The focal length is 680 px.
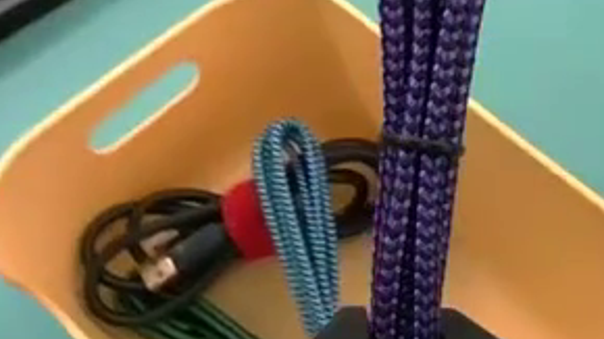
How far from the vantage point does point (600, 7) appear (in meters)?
0.33

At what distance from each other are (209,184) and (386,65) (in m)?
0.20

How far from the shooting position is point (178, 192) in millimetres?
267

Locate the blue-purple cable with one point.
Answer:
(411, 109)

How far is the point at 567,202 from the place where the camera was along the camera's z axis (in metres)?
0.21

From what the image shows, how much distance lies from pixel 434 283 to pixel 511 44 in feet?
0.86

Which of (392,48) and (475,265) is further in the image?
(475,265)

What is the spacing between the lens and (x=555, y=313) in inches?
9.57

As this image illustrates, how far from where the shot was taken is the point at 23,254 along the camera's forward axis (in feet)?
0.74

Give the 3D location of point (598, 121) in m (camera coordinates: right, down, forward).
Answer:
(0.136, -0.022, 0.303)

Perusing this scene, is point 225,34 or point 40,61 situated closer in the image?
point 225,34

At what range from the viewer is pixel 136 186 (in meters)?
0.27

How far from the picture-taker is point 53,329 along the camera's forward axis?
0.907ft

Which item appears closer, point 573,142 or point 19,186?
point 19,186

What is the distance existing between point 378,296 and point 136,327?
182 millimetres

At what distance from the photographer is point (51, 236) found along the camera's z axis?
0.24 metres

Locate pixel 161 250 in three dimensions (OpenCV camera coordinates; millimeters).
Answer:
(-53, 31, 259)

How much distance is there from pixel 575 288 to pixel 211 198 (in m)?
0.14
